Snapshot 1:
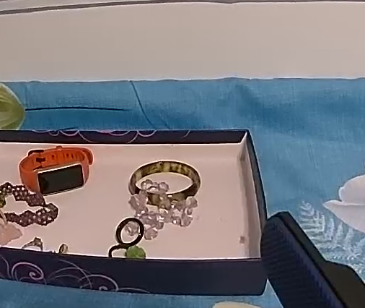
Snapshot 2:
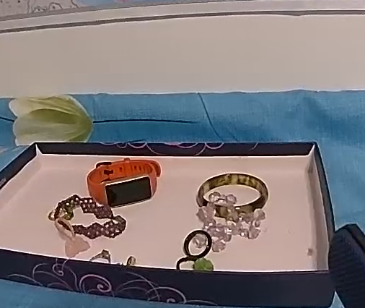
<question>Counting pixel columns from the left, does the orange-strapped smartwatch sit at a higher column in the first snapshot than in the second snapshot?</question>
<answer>no</answer>
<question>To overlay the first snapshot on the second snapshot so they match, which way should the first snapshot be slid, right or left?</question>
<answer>right</answer>
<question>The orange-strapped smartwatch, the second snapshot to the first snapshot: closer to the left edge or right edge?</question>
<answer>left edge</answer>
